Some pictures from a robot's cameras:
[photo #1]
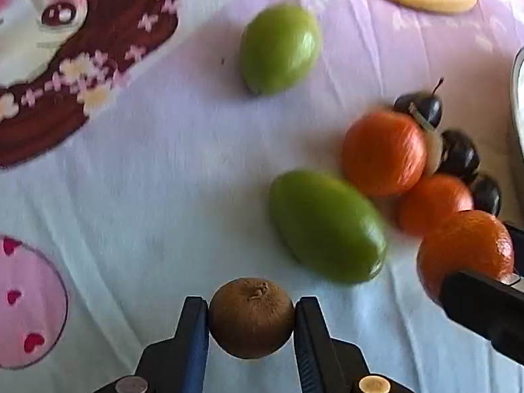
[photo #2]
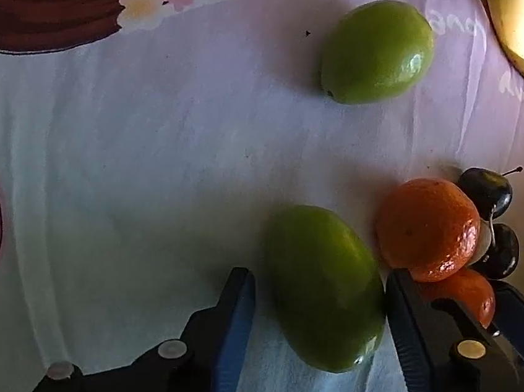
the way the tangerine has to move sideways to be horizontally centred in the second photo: left.
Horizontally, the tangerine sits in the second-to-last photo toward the right.
